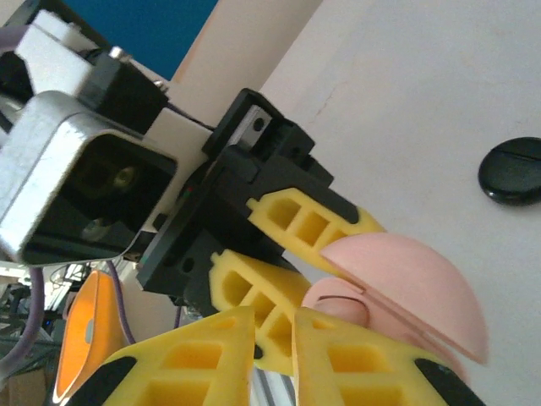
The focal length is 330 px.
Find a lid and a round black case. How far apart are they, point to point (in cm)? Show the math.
Lid: pixel (414, 279), depth ≈ 7.7 cm
Round black case: pixel (512, 168), depth ≈ 22.4 cm
Gap in the image plane ≈ 13.8 cm
Depth gap = 22.4 - 7.7 = 14.7 cm
Total distance = √(gap in the image plane² + depth gap²) = √(13.8² + 14.7²) = 20.2 cm
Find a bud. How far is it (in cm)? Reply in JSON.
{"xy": [338, 300], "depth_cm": 9.9}
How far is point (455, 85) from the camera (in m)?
0.30
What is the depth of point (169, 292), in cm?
14.1
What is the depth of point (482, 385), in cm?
20.8
